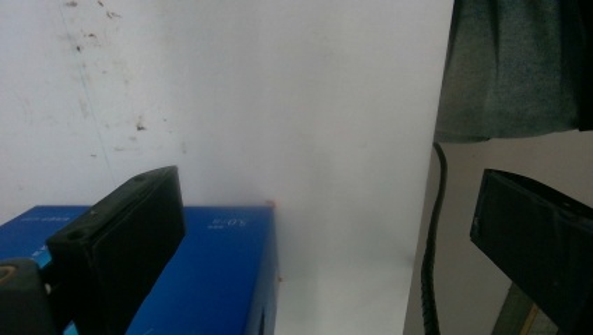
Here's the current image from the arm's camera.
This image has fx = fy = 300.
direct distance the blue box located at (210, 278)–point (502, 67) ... 36.4 centimeters
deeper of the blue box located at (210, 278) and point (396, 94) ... Point (396, 94)
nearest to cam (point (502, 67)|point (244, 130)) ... Point (244, 130)
